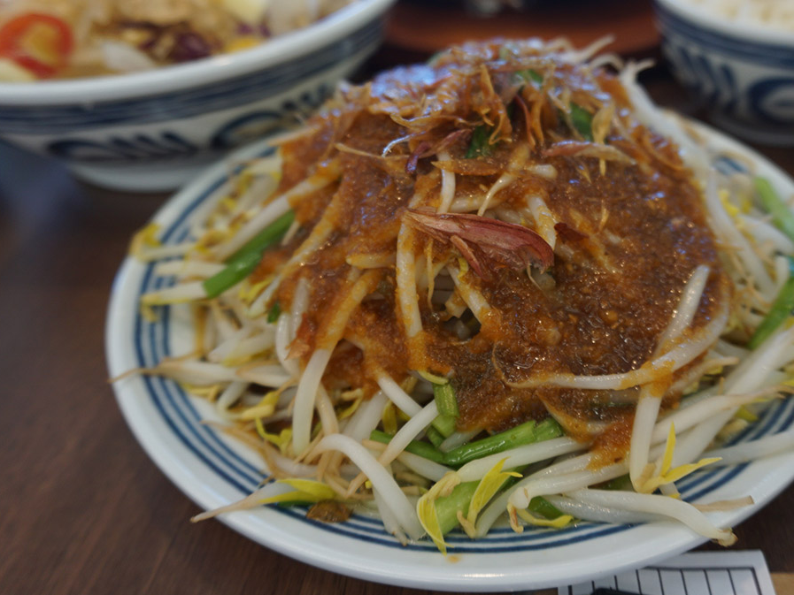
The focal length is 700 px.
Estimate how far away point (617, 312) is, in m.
0.199
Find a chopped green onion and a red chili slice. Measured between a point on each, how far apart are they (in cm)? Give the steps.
Chopped green onion: at (503, 441), depth ≈ 19.2 cm
Red chili slice: at (34, 42), depth ≈ 30.3 cm
Offset across the image ≈ 24.6 cm
Depth offset = 30.3 - 19.2 = 11.1 cm
Distance = √(offset across the image² + depth offset²) = √(24.6² + 11.1²) = 27.0 cm
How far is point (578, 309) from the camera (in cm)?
20.1
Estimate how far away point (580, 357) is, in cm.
19.6
